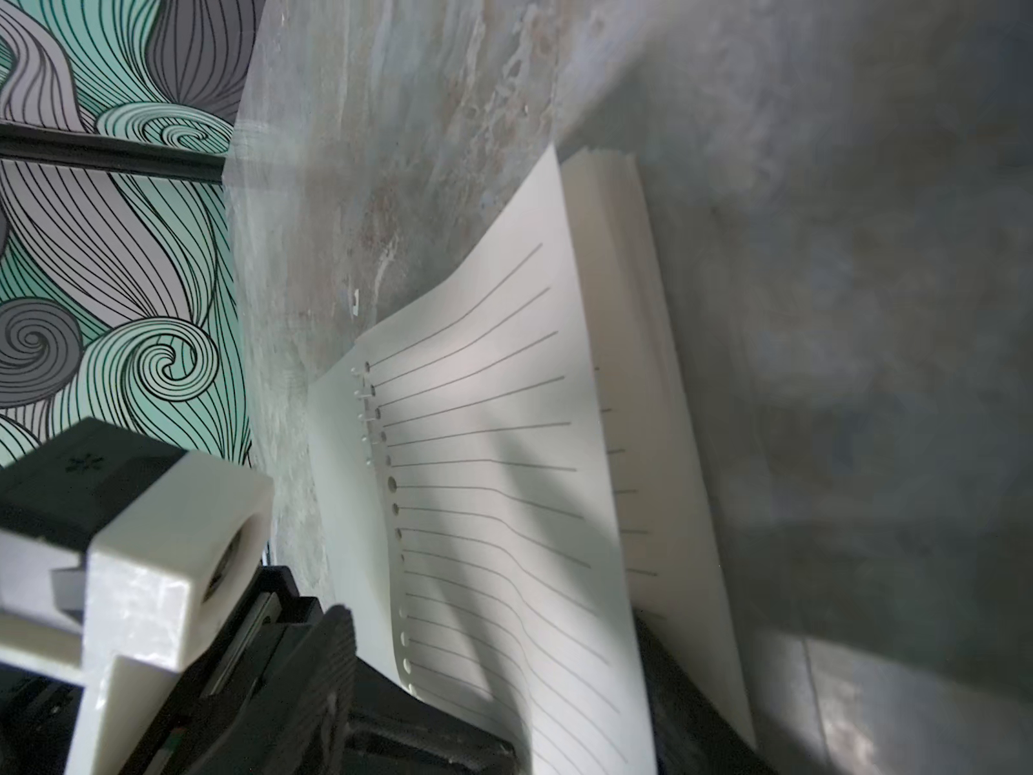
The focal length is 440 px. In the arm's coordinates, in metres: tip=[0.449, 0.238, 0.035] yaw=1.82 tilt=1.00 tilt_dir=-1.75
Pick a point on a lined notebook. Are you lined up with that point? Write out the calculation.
Lined notebook: at (509, 488)
Spot straight below the gripper: (557, 591)
Error right in the picture: about -0.020 m
Error up in the picture: about 0.019 m
Picture right, in the arm's axes = (cos(yaw), sin(yaw)) = (cos(1.82), sin(1.82)) = (-0.247, 0.969)
Picture up, in the arm's axes = (-sin(yaw), cos(yaw)) = (-0.969, -0.247)
Move = error right * picture right + error up * picture up = -0.020 * (-0.247, 0.969) + 0.019 * (-0.969, -0.247) = (-0.013, -0.024) m
Goal = tip + move = (0.449, 0.238) + (-0.013, -0.024) = (0.436, 0.214) m
Length of the move = sqrt((-0.013)^2 + (-0.024)^2) = 0.027 m
Lined up (within 0.02 m)? 0.027 >= 0.02, so no
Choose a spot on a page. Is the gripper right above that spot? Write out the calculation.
Page: at (514, 641)
Spot straight below the gripper: (557, 591)
Error right in the picture: about -0.022 m
Error up in the picture: about -0.026 m
Picture right, in the arm's axes = (cos(yaw), sin(yaw)) = (cos(1.82), sin(1.82)) = (-0.247, 0.969)
Picture up, in the arm's axes = (-sin(yaw), cos(yaw)) = (-0.969, -0.247)
Move = error right * picture right + error up * picture up = -0.022 * (-0.247, 0.969) + (-0.026) * (-0.969, -0.247) = (0.031, -0.015) m
Goal = tip + move = (0.449, 0.238) + (0.031, -0.015) = (0.480, 0.223) m
Length of the move = sqrt(0.031^2 + (-0.015)^2) = 0.034 m
Lined up (within 0.02 m)? 0.034 >= 0.02, so no
